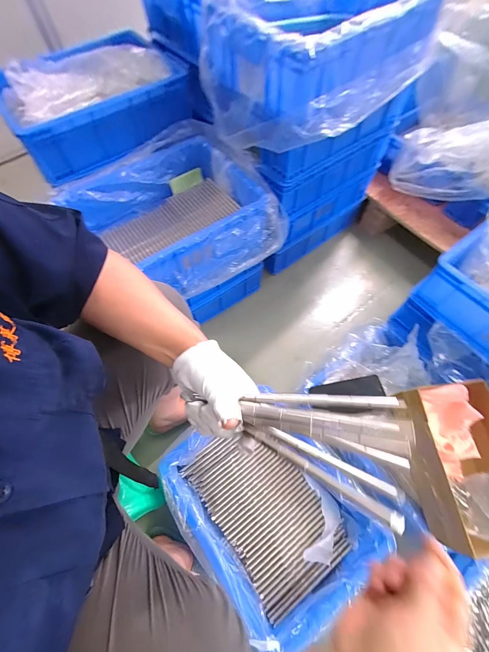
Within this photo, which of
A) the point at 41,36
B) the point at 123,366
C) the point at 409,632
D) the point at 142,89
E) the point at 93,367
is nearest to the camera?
the point at 409,632

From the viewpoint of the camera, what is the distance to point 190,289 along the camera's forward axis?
621 mm

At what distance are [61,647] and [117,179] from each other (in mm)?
805

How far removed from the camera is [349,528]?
512mm

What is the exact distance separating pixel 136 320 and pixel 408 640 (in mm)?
340

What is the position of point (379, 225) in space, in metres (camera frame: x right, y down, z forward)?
(0.487, -0.337, 1.010)

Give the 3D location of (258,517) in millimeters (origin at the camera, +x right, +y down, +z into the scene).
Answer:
(30, 434, 528)

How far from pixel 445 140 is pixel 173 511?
44.14 inches

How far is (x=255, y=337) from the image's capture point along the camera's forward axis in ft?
2.724

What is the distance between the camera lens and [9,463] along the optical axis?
166mm

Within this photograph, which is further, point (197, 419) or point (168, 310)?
point (168, 310)

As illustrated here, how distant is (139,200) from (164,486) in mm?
684

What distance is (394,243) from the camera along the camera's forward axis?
1.044 meters

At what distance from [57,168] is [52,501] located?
28.69 inches

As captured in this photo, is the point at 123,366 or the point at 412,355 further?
the point at 412,355

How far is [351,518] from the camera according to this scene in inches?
20.45

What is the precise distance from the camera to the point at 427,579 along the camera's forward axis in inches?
6.68

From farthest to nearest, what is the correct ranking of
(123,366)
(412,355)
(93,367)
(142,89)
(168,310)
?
(142,89)
(412,355)
(123,366)
(168,310)
(93,367)

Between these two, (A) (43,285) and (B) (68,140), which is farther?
(B) (68,140)

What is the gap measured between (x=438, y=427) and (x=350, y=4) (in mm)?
913

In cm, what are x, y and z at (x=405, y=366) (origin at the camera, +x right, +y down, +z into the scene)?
(38.3, 10.9, 61.9)

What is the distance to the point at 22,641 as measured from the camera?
126 millimetres

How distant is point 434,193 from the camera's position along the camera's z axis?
0.854 metres
